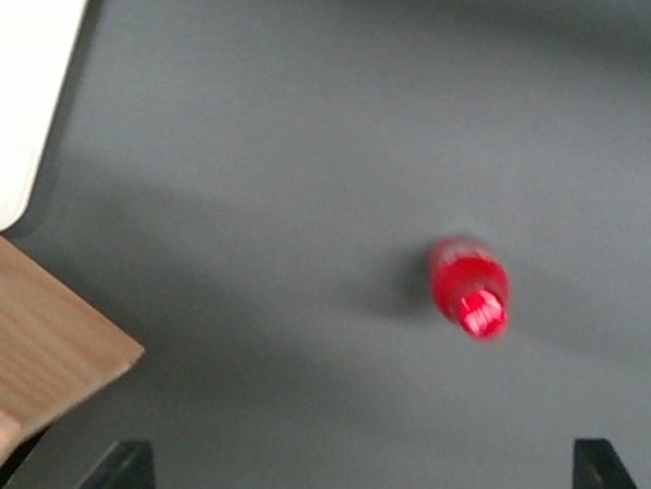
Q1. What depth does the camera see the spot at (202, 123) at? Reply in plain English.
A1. About 23.2 inches from the camera.

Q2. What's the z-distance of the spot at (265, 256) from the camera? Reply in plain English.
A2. I'd say 23.6 inches.

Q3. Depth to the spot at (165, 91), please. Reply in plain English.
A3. I'd estimate 23.2 inches.

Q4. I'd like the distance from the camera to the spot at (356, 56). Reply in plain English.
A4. I'd estimate 22.5 inches.

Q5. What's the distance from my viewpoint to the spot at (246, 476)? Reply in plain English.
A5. Somewhere near 24.6 inches.

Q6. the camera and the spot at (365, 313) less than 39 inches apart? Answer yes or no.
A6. yes

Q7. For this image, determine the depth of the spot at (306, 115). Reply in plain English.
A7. I'd say 22.9 inches.

